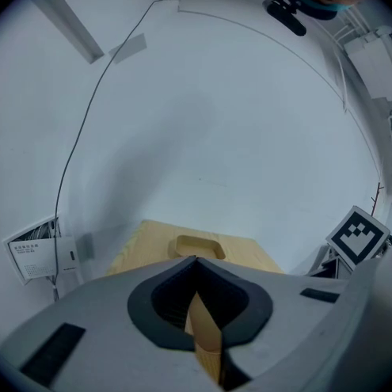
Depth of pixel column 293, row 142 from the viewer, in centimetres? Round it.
53 cm or so.
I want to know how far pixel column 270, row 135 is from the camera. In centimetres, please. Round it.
I'd say 51 cm.
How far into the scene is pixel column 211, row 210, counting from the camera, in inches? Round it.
22 in, roughly.
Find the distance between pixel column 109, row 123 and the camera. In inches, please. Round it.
Approximately 17 in.
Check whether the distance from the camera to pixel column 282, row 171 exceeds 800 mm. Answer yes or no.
no
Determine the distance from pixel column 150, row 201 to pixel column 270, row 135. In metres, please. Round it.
Straight line: 0.68 m.
